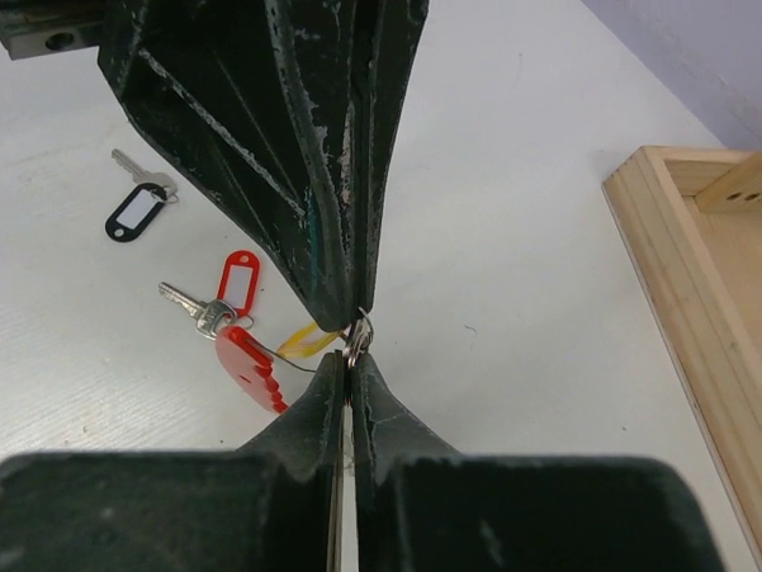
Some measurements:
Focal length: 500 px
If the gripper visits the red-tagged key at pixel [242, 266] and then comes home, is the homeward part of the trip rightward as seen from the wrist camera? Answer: Yes
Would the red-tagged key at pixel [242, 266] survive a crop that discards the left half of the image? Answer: No
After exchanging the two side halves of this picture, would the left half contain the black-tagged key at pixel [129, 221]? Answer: No
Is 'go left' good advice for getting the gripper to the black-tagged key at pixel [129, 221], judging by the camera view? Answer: Yes
